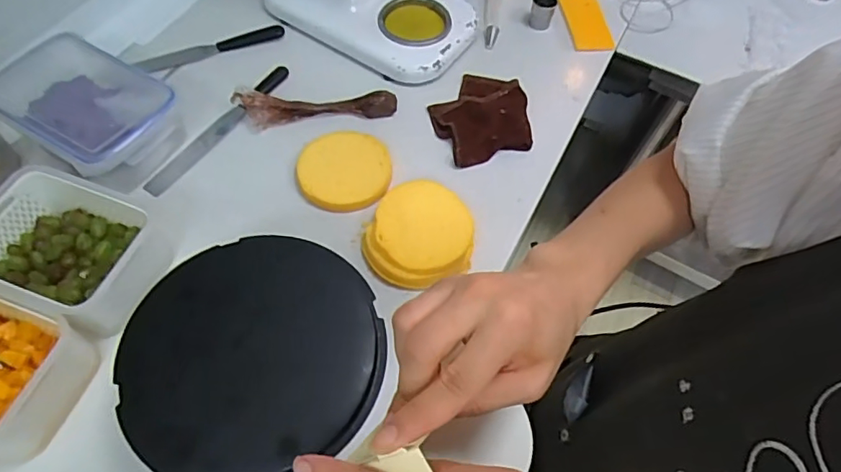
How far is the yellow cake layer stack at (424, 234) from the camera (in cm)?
76.7
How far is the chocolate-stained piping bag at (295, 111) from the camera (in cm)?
88.1
